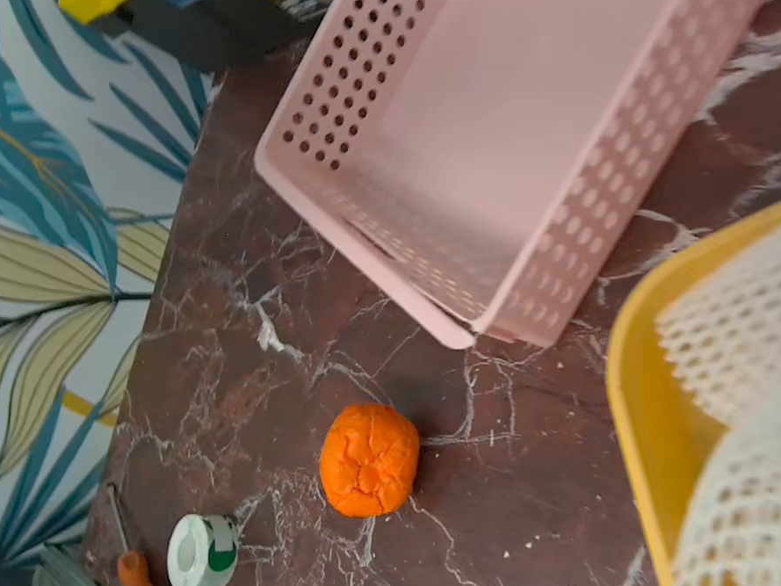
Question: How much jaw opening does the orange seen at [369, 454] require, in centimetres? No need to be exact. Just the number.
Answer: 6

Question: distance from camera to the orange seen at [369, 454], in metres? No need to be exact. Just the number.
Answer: 0.35

